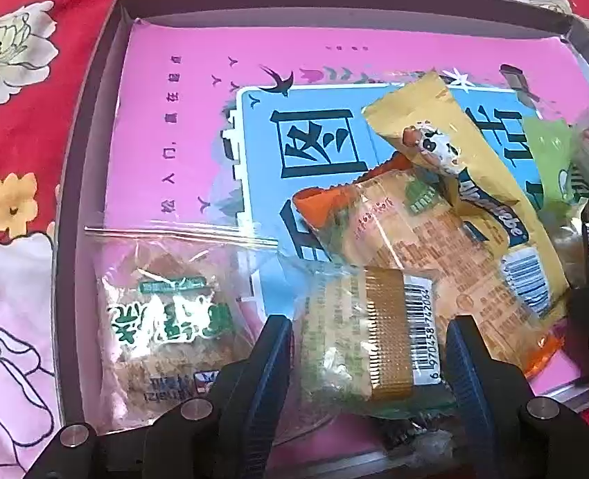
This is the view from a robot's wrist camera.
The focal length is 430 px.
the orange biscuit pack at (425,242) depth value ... 13.9 centimetres
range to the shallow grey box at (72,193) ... 13.8 centimetres
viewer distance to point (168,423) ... 7.8 centimetres
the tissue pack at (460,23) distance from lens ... tissue pack not visible
